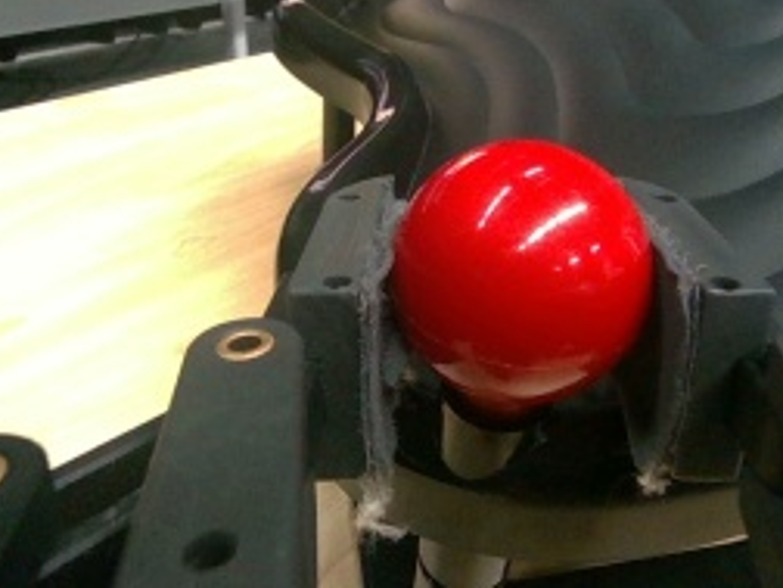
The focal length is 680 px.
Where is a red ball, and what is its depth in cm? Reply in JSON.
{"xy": [523, 269], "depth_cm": 7.8}
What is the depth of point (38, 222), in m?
0.316
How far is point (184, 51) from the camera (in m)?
2.118
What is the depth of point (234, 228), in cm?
32.5
